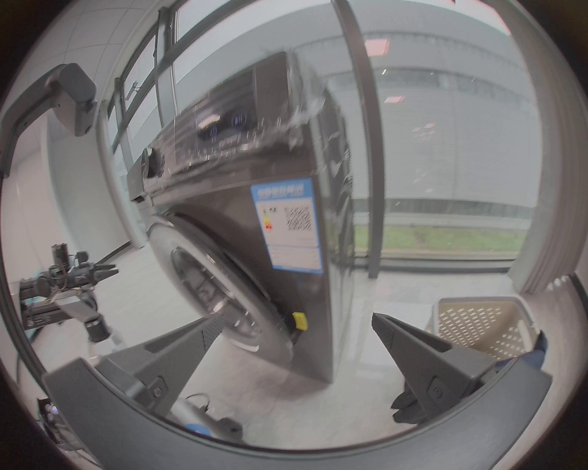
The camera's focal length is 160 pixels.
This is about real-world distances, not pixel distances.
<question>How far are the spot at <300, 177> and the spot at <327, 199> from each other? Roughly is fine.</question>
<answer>0.04 metres</answer>
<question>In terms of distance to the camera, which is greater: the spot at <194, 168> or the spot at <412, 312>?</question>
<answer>The spot at <412, 312></answer>
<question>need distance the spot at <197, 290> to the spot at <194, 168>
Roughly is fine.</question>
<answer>0.43 metres</answer>
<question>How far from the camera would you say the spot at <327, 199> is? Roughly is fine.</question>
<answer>0.15 metres</answer>
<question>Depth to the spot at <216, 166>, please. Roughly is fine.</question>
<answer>0.15 metres</answer>
